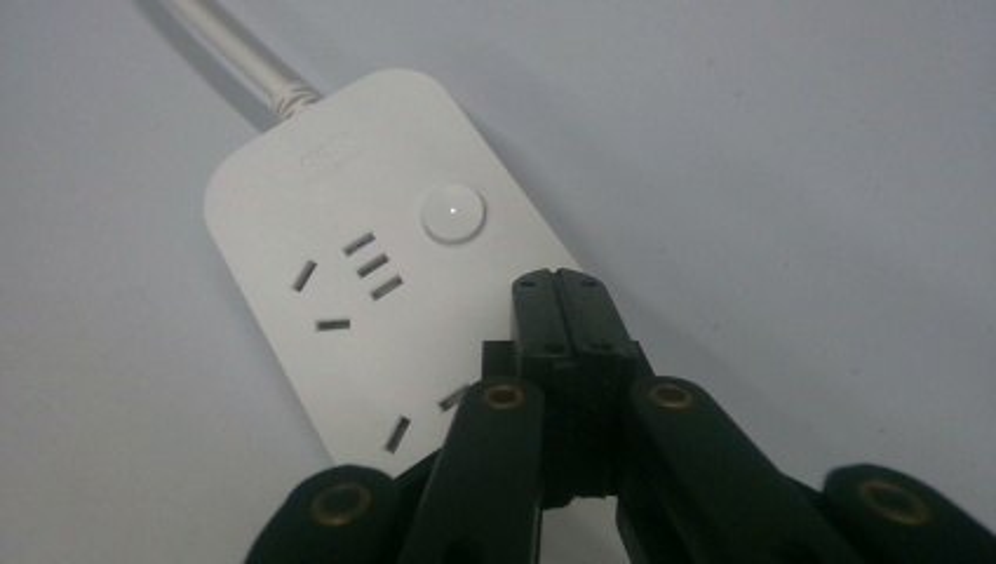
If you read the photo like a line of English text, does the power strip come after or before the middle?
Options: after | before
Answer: before
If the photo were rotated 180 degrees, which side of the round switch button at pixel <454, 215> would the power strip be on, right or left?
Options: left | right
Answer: right
